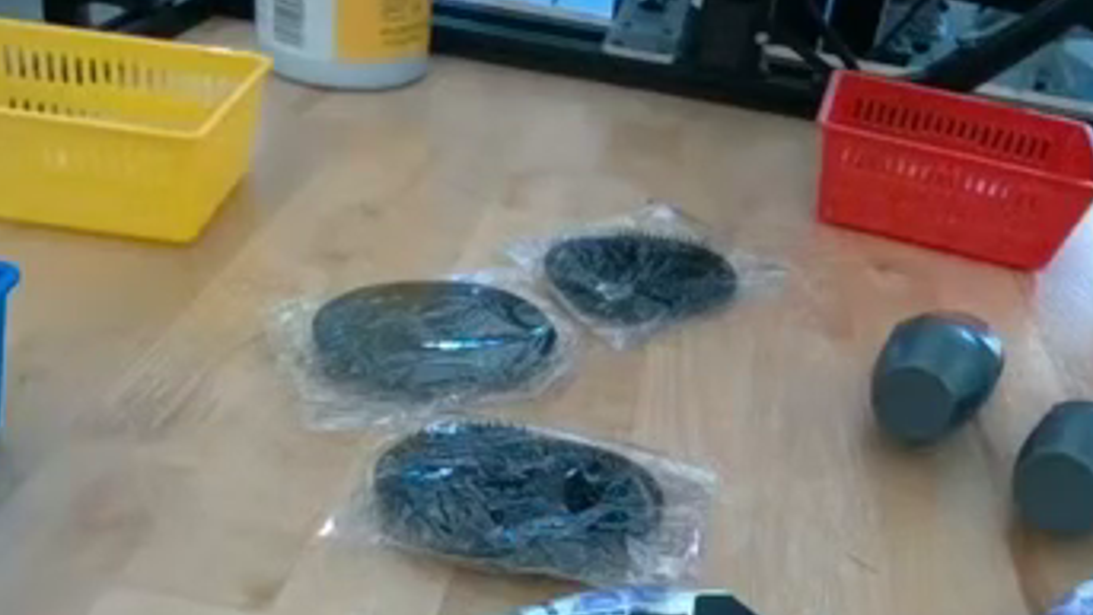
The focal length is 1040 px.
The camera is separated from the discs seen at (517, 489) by 352 mm.
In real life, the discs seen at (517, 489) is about 116 mm long.
